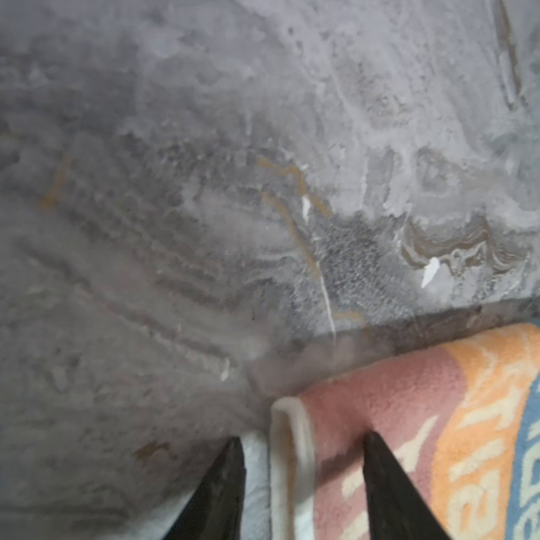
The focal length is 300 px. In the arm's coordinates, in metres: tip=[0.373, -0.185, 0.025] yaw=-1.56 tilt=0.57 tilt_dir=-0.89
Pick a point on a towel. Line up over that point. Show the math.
Towel: pixel (497, 411)
Spot straight below the gripper: (301, 453)
Offset right in the picture ≈ 0.098 m
Offset up in the picture ≈ -0.011 m, ignoring height (the point only appears above the landing spot because of the viewpoint)
Picture right, in the arm's axes = (cos(yaw), sin(yaw)) = (cos(-1.56), sin(-1.56)) = (0.011, -1.000)
Picture up, in the arm's axes = (-sin(yaw), cos(yaw)) = (1.000, 0.011)
Move = offset right × picture right + offset up × picture up = 0.098 × (0.011, -1.000) + (-0.011) × (1.000, 0.011) = (-0.010, -0.098) m
New position = tip + move = (0.373, -0.185) + (-0.010, -0.098) = (0.363, -0.283) m
Distance to move = √((-0.010)² + (-0.098)²) = 0.099 m
Lined up already (within 0.02 m)? 0.099 ≥ 0.02, so no
